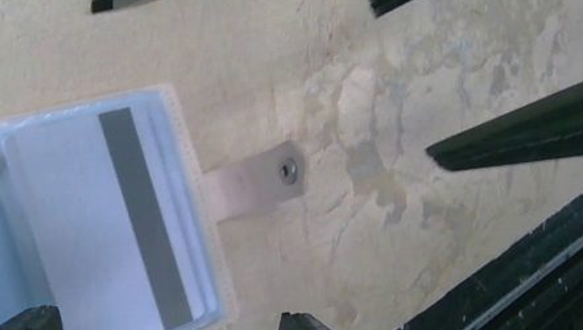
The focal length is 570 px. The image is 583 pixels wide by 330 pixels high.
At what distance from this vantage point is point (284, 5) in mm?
280

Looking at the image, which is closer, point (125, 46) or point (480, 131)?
point (480, 131)

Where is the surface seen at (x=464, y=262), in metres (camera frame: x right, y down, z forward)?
(0.098, 0.057, 0.340)

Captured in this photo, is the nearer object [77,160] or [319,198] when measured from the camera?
[77,160]

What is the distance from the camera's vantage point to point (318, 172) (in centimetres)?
28.1

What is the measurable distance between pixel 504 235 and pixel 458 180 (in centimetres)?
5.3

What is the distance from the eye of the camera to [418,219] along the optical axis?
0.320 m

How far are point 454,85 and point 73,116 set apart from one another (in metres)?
0.230

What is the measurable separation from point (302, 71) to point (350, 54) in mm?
34

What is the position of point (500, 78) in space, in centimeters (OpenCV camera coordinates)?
(12.5, -5.1, 37.9)

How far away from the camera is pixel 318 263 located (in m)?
0.274

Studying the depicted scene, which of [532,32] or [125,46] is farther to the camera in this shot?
[532,32]

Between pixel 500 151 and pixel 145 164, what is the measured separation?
121 mm

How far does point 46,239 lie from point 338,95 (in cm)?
16.3

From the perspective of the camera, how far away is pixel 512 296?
0.363 metres

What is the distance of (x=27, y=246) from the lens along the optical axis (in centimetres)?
18.3

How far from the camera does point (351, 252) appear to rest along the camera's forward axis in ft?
0.944

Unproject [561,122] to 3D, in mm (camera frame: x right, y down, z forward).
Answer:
(66, -10, 154)

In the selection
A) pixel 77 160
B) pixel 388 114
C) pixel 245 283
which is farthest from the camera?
pixel 388 114

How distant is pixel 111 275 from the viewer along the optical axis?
7.81 inches

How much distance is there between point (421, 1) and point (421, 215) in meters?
0.119

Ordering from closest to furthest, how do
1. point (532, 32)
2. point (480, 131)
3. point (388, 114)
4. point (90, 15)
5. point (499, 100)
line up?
point (480, 131), point (90, 15), point (388, 114), point (499, 100), point (532, 32)

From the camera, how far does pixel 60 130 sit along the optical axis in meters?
0.194
